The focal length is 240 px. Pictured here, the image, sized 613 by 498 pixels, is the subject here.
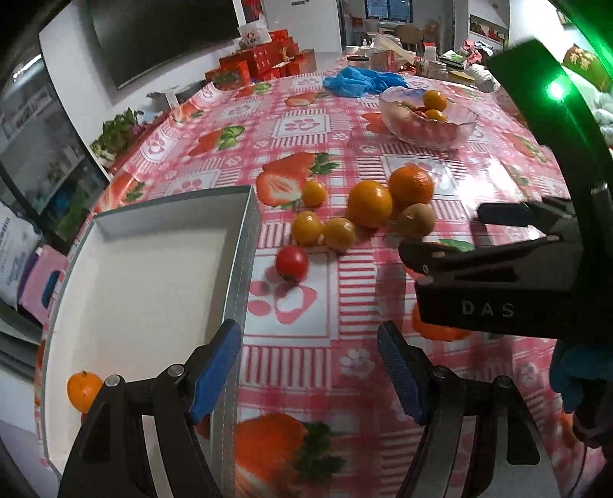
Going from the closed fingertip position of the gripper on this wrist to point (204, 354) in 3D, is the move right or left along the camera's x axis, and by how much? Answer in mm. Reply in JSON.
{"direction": "left", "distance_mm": 42}

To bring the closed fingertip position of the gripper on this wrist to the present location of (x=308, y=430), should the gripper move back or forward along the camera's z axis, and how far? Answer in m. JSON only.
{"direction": "back", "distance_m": 0.023}

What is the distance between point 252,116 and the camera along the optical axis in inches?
13.11

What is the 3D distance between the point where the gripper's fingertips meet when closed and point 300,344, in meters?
0.017

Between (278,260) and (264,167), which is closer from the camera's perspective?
(278,260)

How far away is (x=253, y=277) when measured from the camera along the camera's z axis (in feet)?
0.543

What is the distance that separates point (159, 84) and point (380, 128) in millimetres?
2040

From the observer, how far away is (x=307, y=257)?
169mm

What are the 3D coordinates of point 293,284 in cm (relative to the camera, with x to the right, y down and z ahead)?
(-1.0, 1.5, 15.9)

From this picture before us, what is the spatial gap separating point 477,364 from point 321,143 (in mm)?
263

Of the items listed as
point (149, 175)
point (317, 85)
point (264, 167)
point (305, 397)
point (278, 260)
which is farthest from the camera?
point (317, 85)

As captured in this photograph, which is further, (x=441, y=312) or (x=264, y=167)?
(x=264, y=167)

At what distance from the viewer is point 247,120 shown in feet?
1.071

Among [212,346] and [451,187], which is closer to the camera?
[212,346]

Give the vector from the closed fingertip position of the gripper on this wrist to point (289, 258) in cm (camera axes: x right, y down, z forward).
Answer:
(-1.2, -3.7, 1.7)

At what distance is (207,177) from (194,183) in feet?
0.057

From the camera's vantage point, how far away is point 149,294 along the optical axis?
16.4 centimetres

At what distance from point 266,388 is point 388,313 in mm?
87

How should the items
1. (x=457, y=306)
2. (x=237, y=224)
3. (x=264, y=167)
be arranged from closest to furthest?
1. (x=457, y=306)
2. (x=237, y=224)
3. (x=264, y=167)

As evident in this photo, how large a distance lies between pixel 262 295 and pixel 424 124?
223 millimetres

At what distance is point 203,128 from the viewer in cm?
33.8

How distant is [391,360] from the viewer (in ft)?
0.308

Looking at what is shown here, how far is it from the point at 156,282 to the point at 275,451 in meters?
0.157

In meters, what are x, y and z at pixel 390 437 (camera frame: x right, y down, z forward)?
(0.045, 0.097, 0.099)

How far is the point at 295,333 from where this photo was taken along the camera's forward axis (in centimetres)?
14.0

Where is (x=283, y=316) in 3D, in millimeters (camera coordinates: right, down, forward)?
(-16, 35, 147)

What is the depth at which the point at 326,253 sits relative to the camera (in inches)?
6.65
